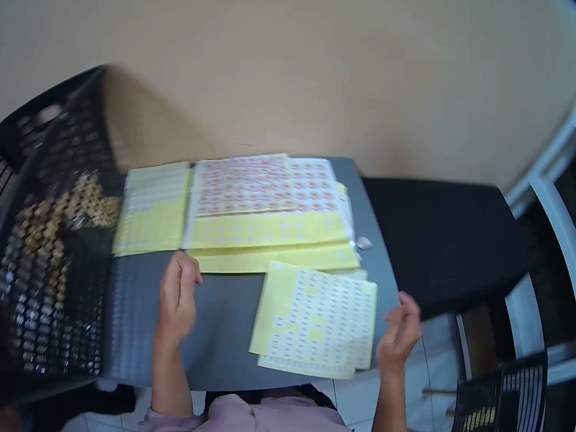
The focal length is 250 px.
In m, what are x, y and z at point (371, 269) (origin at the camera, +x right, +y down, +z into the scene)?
(0.166, 0.104, 0.458)

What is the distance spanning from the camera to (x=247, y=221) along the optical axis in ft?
1.563

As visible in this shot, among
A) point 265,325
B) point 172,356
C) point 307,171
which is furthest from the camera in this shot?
point 307,171

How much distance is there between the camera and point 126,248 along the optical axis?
42.4 cm

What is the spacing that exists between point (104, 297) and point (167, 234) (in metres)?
0.194

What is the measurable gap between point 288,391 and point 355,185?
1.611 ft

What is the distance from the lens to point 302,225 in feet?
1.575

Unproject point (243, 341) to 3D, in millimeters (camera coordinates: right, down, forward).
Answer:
(-73, 205, 358)

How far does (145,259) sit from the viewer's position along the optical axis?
0.425 metres

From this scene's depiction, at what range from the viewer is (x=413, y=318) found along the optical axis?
11.09 inches

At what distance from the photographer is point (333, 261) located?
0.446m

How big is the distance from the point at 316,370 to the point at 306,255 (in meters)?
0.209

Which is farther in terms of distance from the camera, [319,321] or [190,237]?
[190,237]

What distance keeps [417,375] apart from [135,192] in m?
1.645

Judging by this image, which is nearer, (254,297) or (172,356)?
(172,356)

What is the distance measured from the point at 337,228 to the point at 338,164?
0.699ft

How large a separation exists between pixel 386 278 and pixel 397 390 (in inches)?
8.85

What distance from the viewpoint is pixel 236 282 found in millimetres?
406

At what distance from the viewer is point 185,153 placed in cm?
54.7

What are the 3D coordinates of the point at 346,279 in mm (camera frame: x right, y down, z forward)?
(109, 117, 436)

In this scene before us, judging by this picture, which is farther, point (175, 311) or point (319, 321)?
point (319, 321)

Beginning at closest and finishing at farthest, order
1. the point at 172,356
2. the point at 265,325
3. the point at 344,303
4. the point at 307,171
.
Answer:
the point at 172,356 < the point at 265,325 < the point at 344,303 < the point at 307,171

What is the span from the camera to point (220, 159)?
0.575 meters
